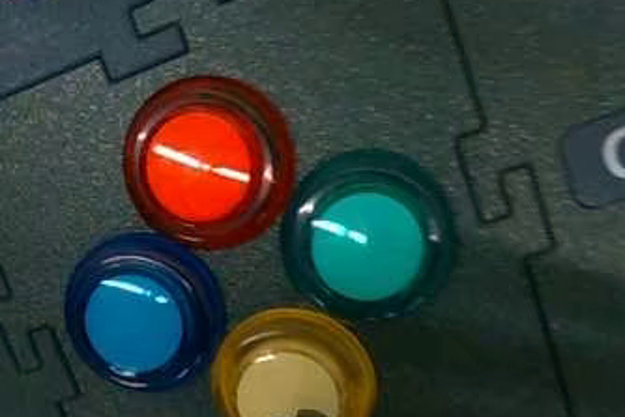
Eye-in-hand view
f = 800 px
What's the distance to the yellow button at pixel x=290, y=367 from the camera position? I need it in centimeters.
15.1 cm.
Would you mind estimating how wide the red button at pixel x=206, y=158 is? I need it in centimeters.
3.1 cm.
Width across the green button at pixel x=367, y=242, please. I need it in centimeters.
2.0 cm.
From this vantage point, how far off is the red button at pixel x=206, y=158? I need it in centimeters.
14.4 cm.
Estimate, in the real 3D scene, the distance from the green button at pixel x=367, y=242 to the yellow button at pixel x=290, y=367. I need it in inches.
1.1 in.
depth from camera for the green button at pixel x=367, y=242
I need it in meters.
0.143 m.
